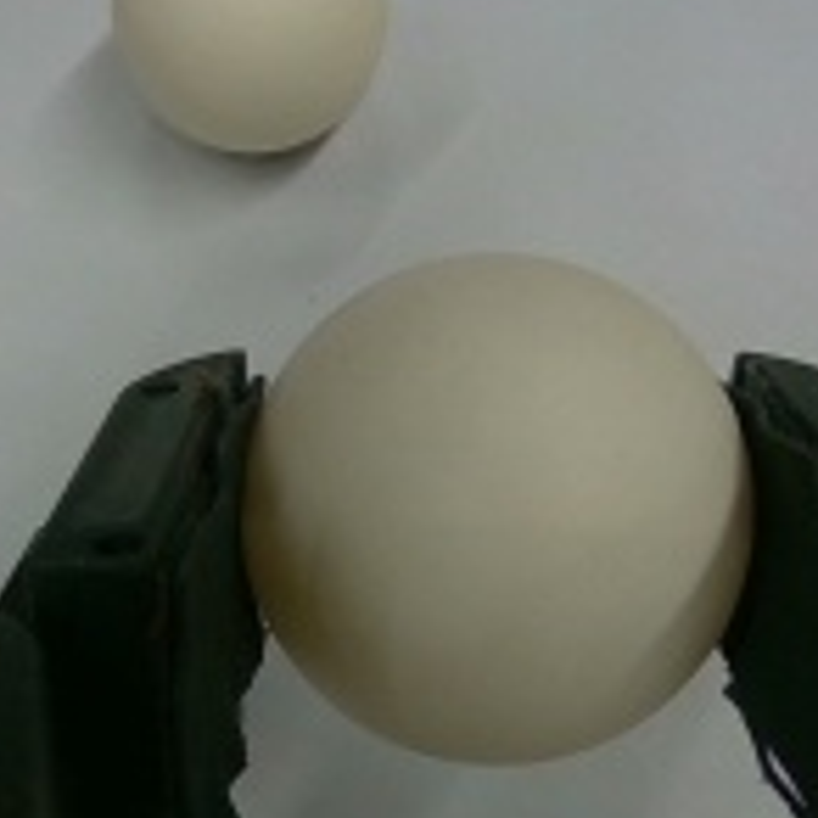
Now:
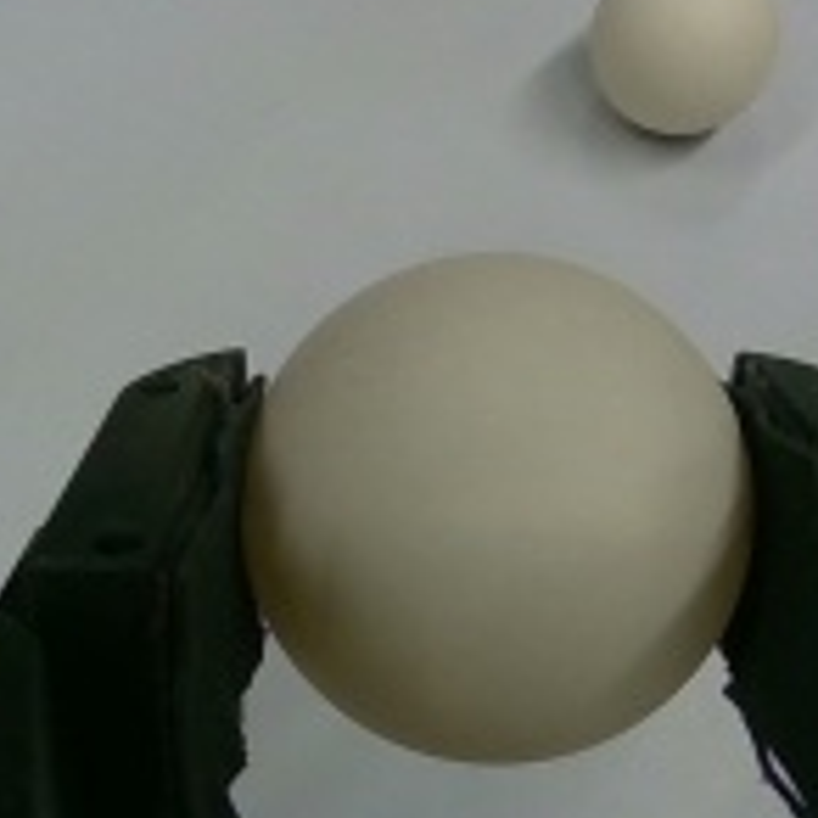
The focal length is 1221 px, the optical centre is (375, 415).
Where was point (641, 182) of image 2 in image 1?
[236, 217]
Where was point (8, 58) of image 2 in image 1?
out of view
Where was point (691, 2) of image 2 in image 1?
out of view
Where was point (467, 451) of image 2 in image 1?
moved
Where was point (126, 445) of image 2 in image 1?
on the gripper
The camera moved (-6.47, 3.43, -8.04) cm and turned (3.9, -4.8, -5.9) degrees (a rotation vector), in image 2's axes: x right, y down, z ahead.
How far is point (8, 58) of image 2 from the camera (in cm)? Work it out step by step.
Match in image 1: out of view, so can't triangulate
Estimated depth ≈ 29.7 cm
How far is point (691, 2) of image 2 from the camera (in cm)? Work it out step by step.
Match in image 1: out of view, so can't triangulate
Estimated depth ≈ 24.8 cm
